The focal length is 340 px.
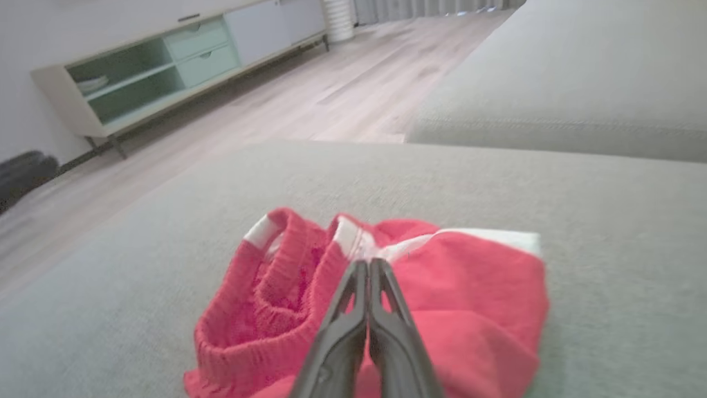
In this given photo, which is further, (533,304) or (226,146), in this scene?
(226,146)

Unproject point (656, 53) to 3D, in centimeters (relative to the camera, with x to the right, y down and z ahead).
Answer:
(46.4, -22.4, 51.9)

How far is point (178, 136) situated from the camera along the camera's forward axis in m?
2.010

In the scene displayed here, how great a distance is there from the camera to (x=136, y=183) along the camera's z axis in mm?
1587

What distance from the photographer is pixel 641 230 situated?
0.699 feet

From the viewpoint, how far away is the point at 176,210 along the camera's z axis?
413 mm

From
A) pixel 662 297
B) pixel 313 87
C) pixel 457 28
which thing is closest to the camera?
pixel 662 297

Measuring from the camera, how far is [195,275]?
29.0 centimetres

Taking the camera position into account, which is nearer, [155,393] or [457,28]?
[155,393]

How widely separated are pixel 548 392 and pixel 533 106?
454mm

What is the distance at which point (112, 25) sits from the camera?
207.2 cm

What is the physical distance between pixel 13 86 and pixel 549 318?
2486 millimetres

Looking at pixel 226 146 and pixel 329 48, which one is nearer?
pixel 226 146

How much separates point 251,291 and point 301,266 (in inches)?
1.18

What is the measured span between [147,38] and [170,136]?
19.93 inches

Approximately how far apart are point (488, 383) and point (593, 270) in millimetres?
126

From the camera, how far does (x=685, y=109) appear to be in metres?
0.408

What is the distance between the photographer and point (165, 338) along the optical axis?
0.784 feet

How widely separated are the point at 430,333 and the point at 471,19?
3403mm

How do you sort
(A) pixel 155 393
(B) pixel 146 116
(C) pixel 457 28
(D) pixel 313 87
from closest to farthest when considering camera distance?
1. (A) pixel 155 393
2. (B) pixel 146 116
3. (D) pixel 313 87
4. (C) pixel 457 28

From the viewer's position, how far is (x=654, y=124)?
41.3 centimetres

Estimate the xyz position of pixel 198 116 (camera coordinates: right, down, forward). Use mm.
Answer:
(-978, -515, 2262)

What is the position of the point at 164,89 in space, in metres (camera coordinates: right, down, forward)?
(-1.109, -0.635, 2.107)
